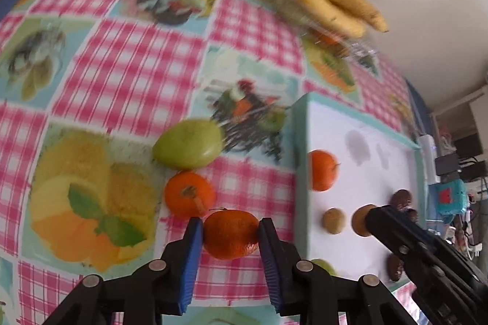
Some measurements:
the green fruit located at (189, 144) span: 2.0 in
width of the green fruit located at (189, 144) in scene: 1.4 in
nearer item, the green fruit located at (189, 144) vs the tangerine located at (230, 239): The tangerine
